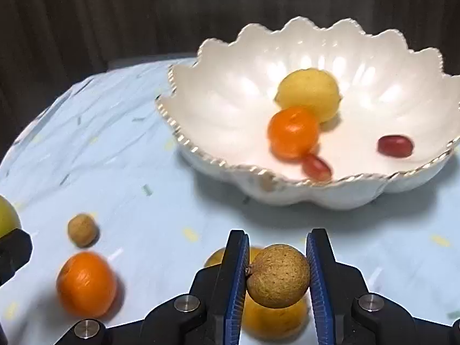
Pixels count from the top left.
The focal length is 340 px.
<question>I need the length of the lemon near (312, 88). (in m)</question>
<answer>Approx. 0.058 metres</answer>
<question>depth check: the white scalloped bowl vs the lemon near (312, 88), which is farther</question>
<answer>The white scalloped bowl</answer>
